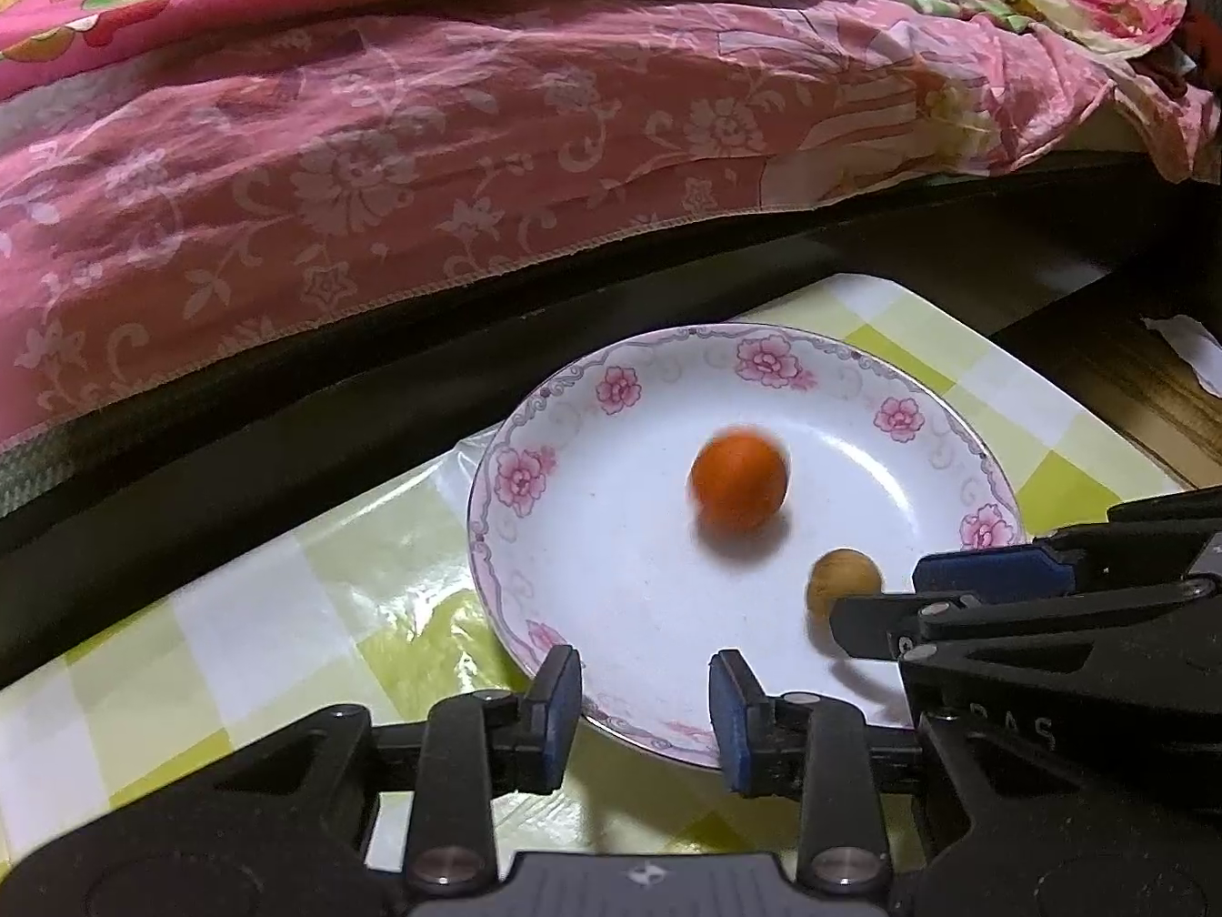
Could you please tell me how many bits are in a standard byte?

Eight bits

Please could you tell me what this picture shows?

It shows black grippers near a flower-patterned dish that holds two round objects, with pink patterned fabric in the background.

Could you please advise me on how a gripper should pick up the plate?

Grip it gently by the rim and keep it level so that nothing rolls off.

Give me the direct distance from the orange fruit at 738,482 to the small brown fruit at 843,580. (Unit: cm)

4.9

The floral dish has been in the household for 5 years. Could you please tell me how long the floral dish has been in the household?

The floral dish has been in the household for 5 years.

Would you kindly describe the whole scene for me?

A white dish with pink flowers around its rim sits on a green and white checked cover, holding an orange round object and a smaller tan one. Black gripper parts with blue pads reach in from the bottom and right. Behind the dish is a dark raised edge with pink floral fabric above it.

